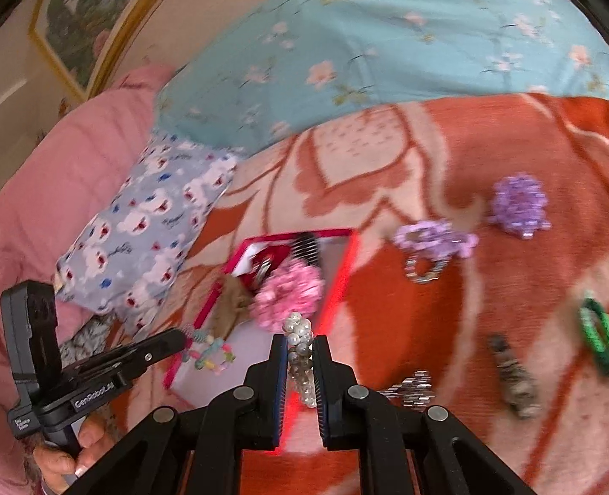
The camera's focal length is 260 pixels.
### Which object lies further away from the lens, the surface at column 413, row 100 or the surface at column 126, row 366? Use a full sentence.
Checking the surface at column 413, row 100 against the surface at column 126, row 366, the farther from the camera turns out to be the surface at column 413, row 100.

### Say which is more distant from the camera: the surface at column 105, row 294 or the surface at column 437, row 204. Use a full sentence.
Between the surface at column 105, row 294 and the surface at column 437, row 204, the object deeper in the scene is the surface at column 105, row 294.

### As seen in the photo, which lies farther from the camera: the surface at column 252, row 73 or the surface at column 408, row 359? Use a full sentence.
Measured from the camera, the farther of the surface at column 252, row 73 and the surface at column 408, row 359 is the surface at column 252, row 73.

